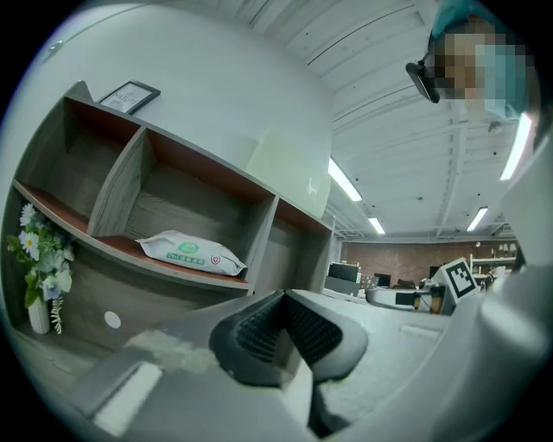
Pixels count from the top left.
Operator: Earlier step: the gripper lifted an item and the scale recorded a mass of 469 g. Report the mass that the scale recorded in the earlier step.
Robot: 469 g
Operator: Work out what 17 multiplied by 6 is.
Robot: 102
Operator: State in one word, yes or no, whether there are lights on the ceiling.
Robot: Yes
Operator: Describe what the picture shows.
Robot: A fisheye view over a gripper shows a grey wooden shelf unit holding a white packet, with flowers at the left, a framed item on top, and an office-like room with a person in the background.
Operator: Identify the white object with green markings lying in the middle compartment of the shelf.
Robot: It is a soft plastic packet, which looks like a pack of wipes.
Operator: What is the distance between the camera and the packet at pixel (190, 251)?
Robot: About 0.20 m
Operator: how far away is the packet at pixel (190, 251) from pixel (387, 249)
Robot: About 5.56 m
